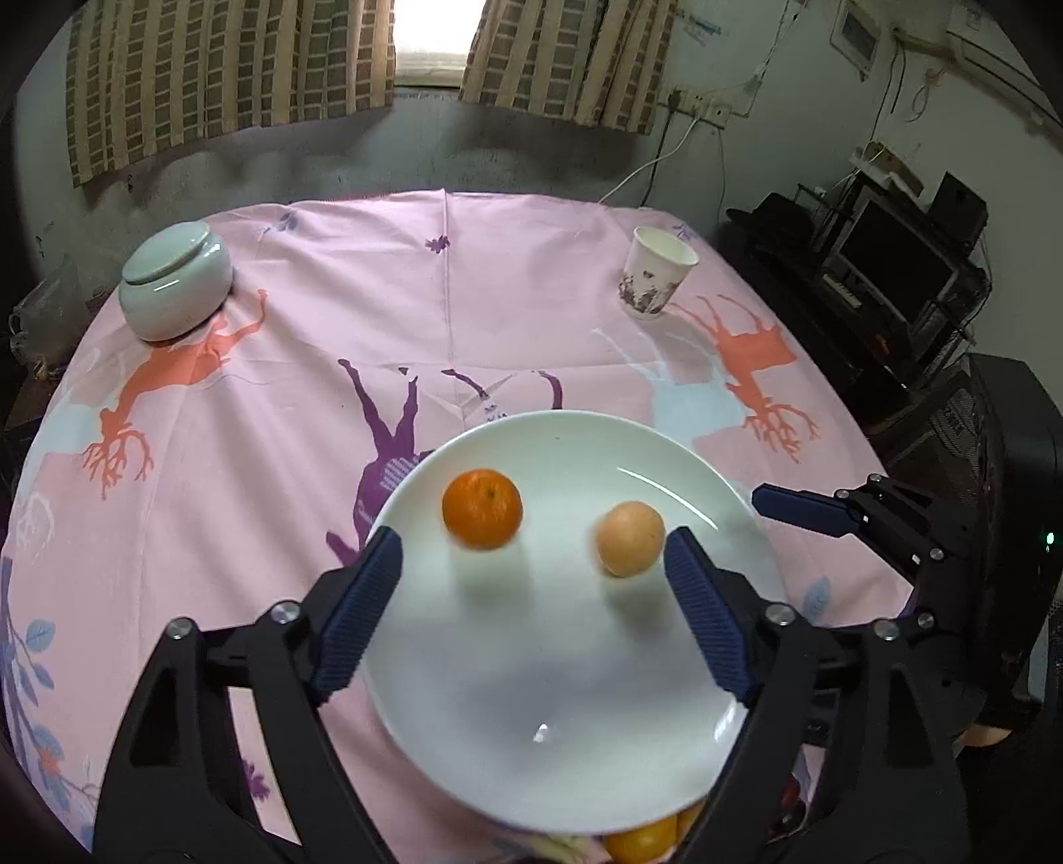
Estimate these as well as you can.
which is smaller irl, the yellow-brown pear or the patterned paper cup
The yellow-brown pear.

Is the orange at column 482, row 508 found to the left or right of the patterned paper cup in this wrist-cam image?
Left.

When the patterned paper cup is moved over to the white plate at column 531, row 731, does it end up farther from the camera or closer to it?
Closer.

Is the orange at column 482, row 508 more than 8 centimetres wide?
No.

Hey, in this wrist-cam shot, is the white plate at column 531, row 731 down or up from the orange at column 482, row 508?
Down.

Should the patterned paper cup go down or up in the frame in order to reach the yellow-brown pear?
Down.

